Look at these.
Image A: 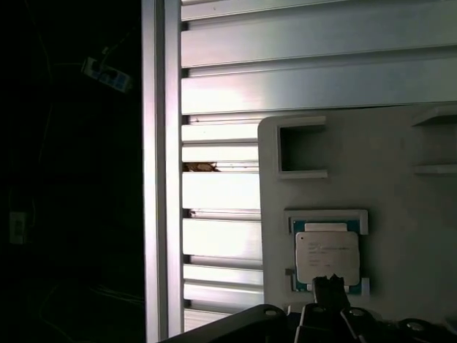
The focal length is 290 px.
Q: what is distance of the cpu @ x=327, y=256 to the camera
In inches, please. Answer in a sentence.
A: I'd say 7.6 in.
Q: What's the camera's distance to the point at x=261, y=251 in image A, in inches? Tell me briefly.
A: 8.8 in from the camera.
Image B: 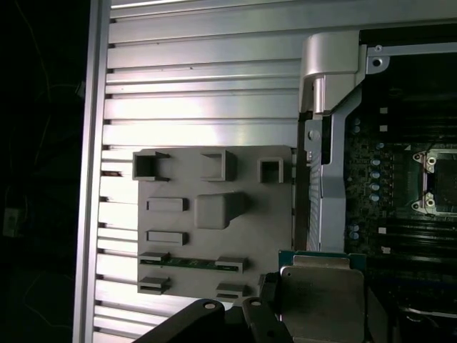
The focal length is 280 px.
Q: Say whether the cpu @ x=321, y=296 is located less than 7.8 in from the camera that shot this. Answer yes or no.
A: yes
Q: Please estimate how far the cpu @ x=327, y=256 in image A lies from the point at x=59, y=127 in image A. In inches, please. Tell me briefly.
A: Around 53.2 in, point to point.
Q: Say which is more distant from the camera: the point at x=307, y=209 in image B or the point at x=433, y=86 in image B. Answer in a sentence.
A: The point at x=307, y=209 in image B is deeper.
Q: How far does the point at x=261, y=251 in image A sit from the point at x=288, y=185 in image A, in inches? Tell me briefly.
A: Around 2.2 in, point to point.
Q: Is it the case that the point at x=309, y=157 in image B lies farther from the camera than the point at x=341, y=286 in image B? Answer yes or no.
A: yes
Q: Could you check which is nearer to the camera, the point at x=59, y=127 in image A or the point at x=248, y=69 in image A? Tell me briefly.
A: The point at x=248, y=69 in image A, it seems.
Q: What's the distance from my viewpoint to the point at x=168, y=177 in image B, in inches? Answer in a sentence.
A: Its depth is about 14.8 in.
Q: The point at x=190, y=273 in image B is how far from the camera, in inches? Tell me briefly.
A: About 14.3 in.
